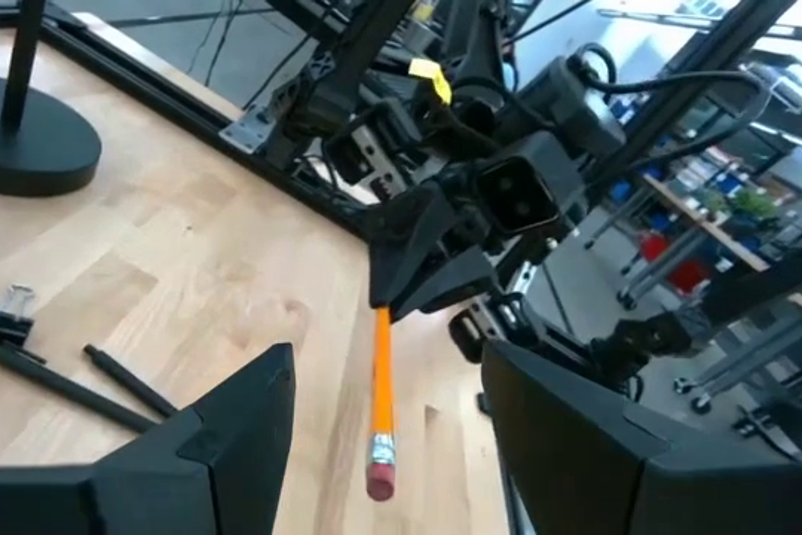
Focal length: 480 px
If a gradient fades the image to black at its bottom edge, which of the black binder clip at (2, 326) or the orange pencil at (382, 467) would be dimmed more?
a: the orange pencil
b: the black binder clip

a

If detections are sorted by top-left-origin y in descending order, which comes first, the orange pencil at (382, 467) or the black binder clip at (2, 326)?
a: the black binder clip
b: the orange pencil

b

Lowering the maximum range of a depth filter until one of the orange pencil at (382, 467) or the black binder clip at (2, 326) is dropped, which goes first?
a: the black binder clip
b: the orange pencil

a

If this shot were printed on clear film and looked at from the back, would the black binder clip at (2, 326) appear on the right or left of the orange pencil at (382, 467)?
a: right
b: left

a

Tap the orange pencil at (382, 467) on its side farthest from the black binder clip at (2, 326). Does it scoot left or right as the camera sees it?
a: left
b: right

a

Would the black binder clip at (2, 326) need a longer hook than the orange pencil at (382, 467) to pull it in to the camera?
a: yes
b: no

a

